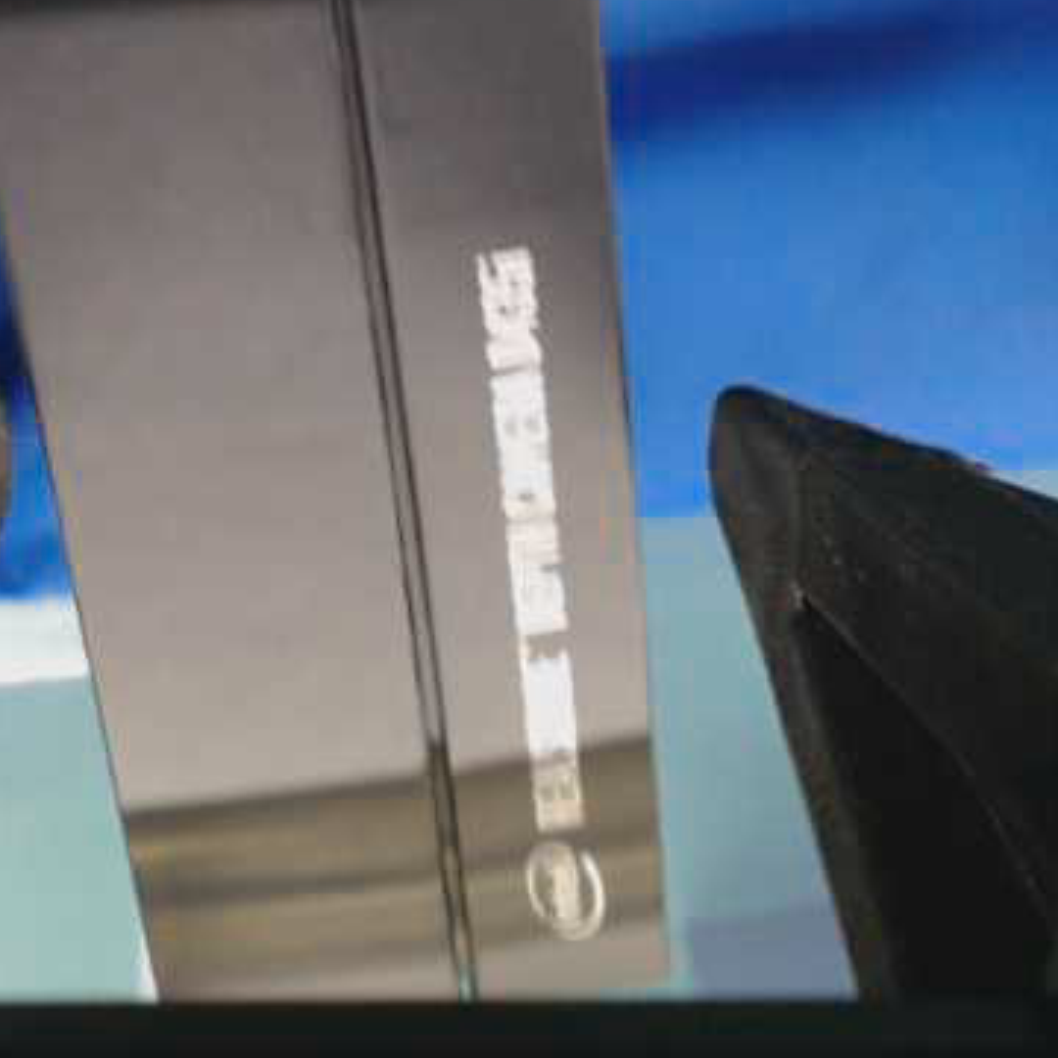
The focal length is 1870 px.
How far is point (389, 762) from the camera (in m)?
0.184
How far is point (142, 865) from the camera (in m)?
0.188
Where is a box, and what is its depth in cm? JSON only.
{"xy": [307, 409], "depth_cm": 16.8}
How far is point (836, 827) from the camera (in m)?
0.140
